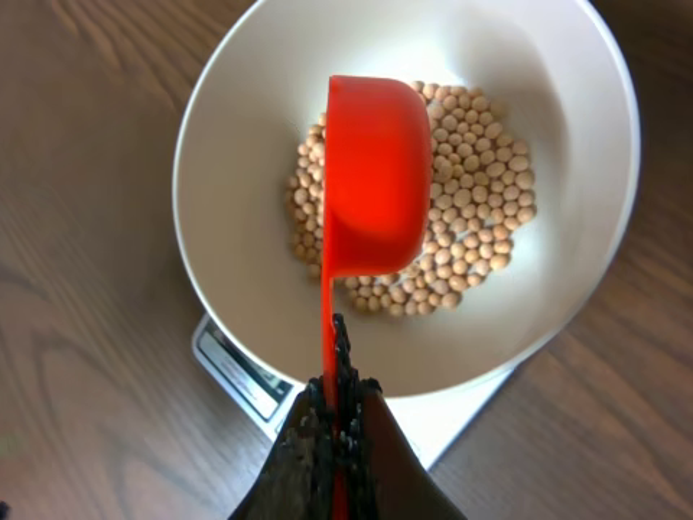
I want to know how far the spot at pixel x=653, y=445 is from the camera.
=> 217 millimetres.
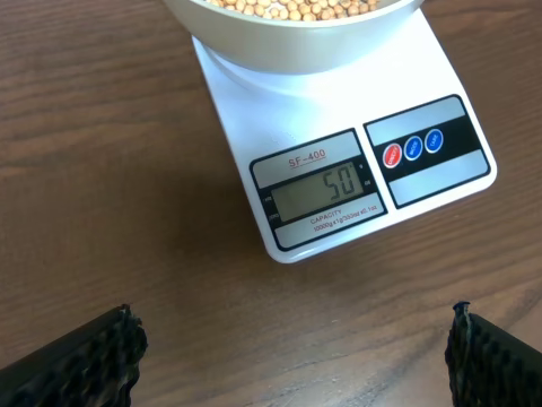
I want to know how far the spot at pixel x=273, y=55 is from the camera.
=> 165 millimetres.
